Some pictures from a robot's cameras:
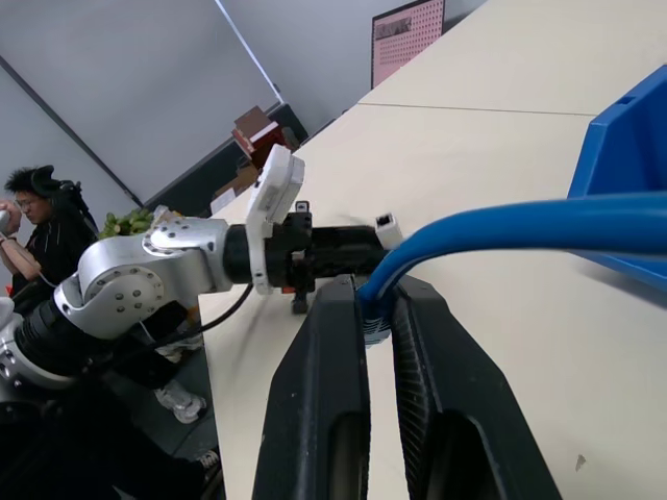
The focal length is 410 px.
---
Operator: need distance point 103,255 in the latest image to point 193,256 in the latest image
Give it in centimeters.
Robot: 6.1
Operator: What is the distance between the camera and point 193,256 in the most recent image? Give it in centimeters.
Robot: 29.8
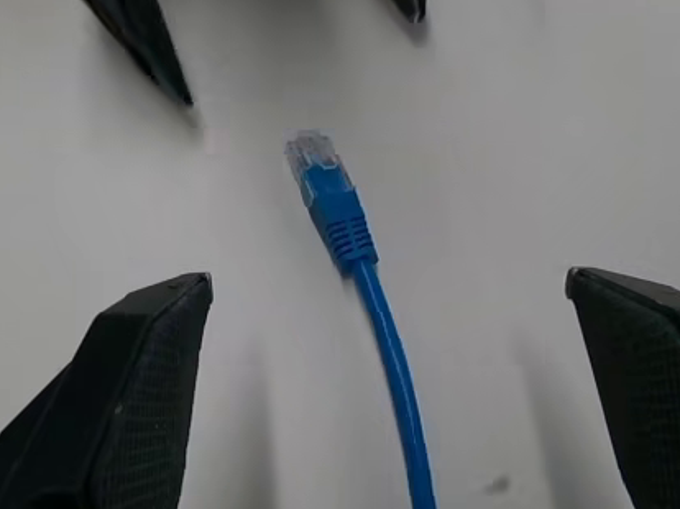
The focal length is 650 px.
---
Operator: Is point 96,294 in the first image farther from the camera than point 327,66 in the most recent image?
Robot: yes
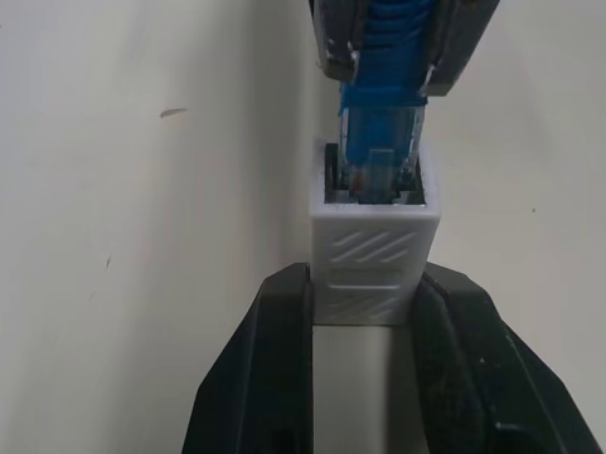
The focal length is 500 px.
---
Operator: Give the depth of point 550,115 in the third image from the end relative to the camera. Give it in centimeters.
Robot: 37.0
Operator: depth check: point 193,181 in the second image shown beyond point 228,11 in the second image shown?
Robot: no
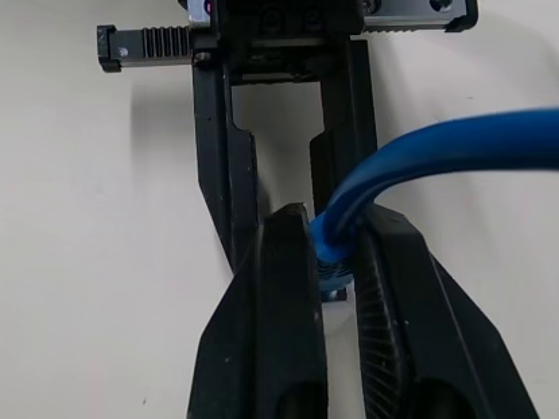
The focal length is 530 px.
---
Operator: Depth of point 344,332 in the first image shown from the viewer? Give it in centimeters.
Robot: 7.1
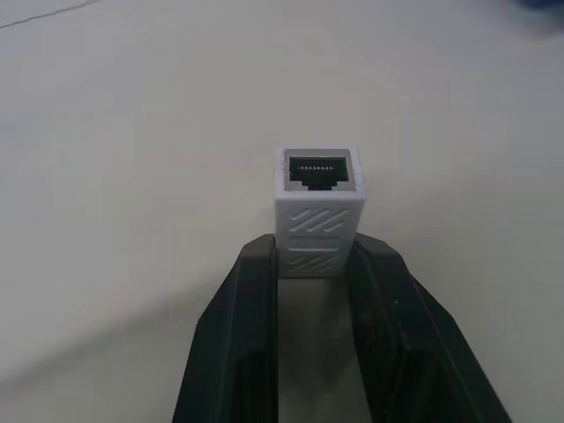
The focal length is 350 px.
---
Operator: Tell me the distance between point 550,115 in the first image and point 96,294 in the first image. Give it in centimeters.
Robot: 40.3
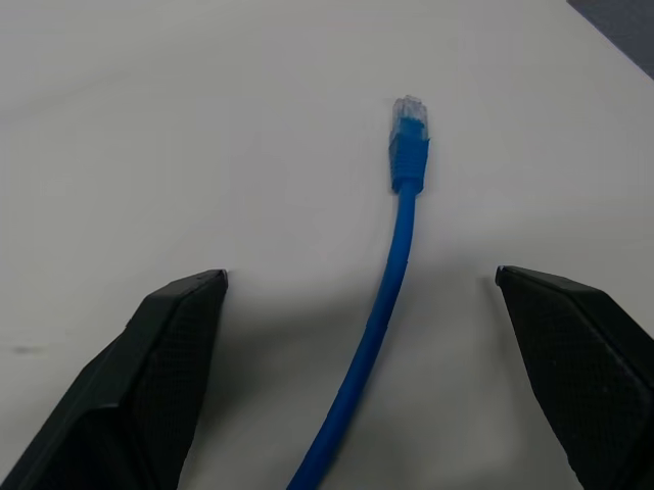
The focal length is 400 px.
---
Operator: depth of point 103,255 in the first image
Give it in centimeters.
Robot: 28.6
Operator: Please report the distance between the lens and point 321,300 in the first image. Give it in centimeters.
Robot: 8.1
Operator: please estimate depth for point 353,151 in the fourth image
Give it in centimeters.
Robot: 13.4
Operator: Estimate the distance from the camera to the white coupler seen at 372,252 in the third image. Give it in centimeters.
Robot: 8.0
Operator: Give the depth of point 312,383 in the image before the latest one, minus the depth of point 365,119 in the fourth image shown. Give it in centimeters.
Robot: -4.6
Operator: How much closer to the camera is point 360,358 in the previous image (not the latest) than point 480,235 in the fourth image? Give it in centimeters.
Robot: 9.8
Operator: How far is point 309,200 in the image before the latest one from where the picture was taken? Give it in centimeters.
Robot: 7.6
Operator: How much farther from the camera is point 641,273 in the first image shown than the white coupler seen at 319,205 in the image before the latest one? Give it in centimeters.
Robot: 10.5
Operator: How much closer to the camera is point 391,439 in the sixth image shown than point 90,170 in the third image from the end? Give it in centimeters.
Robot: 8.9
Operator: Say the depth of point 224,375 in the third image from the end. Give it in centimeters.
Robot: 6.3
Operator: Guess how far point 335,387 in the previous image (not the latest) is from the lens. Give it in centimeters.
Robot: 8.7
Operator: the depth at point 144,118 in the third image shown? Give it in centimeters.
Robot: 13.7
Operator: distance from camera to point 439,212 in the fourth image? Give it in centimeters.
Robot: 17.9
